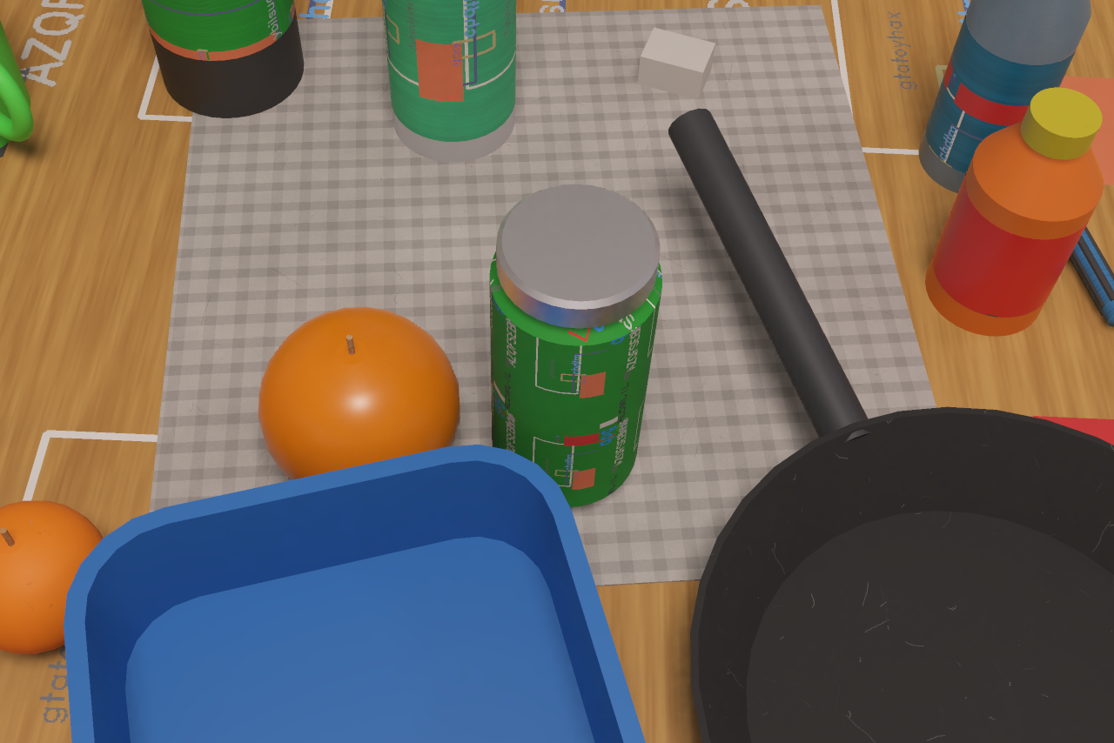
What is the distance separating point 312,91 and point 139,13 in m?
0.121

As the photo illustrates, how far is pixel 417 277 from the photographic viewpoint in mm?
655

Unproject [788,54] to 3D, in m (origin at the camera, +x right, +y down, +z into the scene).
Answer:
(0.130, -0.178, 0.756)

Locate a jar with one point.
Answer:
[573, 334]

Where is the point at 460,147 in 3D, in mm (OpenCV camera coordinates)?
(-49, -115, 692)

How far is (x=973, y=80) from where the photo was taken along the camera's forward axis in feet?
2.122

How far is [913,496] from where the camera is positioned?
580mm

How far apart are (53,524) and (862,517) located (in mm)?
331

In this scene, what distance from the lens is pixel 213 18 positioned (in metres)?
0.659

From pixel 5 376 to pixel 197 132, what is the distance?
169mm

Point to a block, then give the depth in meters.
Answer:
(675, 63), 0.720 meters

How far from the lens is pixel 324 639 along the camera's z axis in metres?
0.542

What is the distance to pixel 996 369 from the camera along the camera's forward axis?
0.636m

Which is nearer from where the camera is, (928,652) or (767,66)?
(928,652)

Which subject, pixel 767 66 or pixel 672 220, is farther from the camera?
pixel 767 66

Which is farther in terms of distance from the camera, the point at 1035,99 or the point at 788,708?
the point at 1035,99

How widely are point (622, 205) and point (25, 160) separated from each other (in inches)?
14.24

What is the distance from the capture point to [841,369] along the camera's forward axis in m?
0.575

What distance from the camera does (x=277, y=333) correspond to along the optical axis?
2.076 feet
